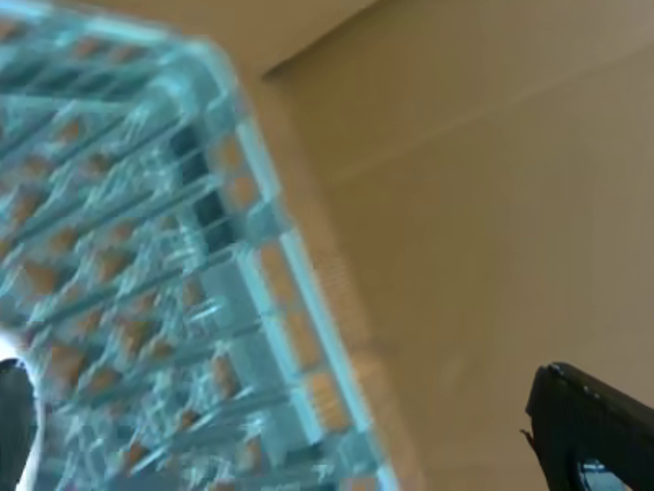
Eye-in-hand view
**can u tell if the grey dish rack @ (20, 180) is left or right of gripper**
Left, judging by the image.

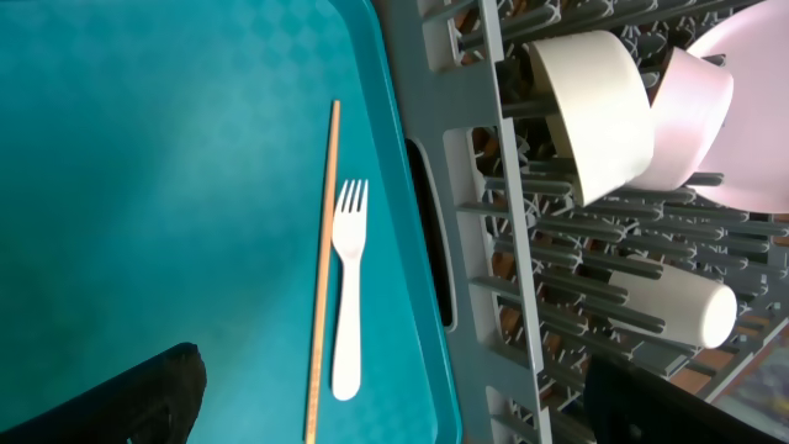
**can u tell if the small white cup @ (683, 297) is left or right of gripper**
Right, judging by the image.

